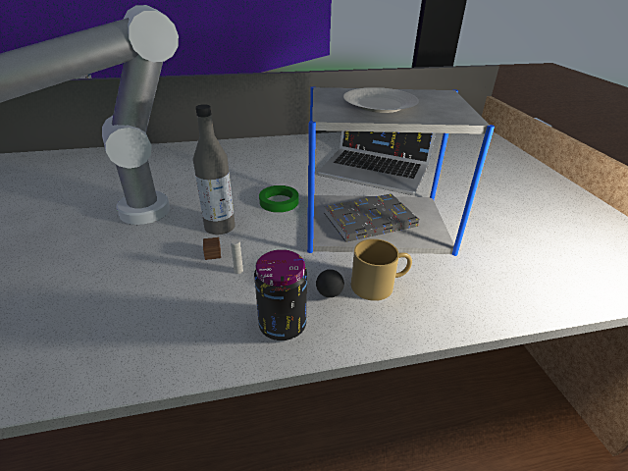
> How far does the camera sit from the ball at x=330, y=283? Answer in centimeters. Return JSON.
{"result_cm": 77.3}
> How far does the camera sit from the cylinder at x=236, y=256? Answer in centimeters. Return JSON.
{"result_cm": 83.4}
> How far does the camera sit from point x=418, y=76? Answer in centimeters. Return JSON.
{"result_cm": 149.8}
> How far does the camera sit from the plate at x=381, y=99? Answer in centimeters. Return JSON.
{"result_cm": 86.5}
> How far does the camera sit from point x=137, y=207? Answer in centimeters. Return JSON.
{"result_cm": 100.5}
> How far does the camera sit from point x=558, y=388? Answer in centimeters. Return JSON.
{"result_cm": 140.0}
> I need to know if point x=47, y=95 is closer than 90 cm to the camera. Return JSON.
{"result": false}
